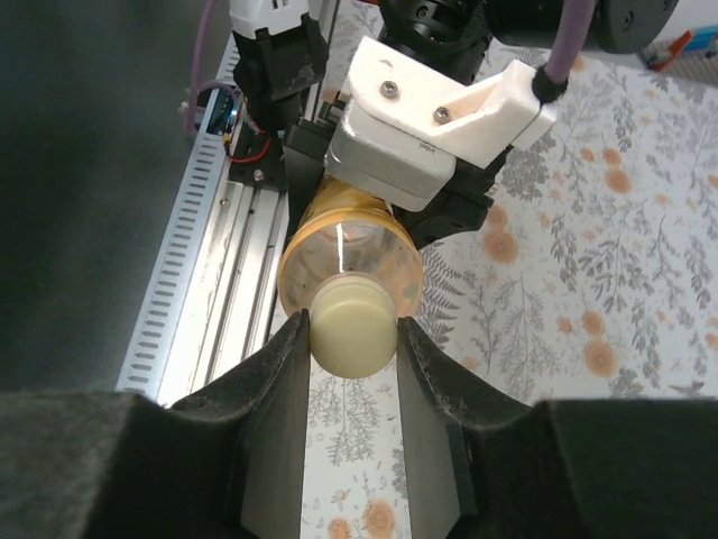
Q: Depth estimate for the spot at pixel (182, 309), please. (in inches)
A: 18.0 inches
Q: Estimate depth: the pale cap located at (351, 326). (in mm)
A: 142 millimeters
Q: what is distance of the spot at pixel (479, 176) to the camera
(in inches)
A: 6.0 inches
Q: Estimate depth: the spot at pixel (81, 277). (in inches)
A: 17.8 inches
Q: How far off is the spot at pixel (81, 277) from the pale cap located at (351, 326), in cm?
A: 42.2 centimeters
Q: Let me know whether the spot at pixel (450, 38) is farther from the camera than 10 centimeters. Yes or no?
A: yes
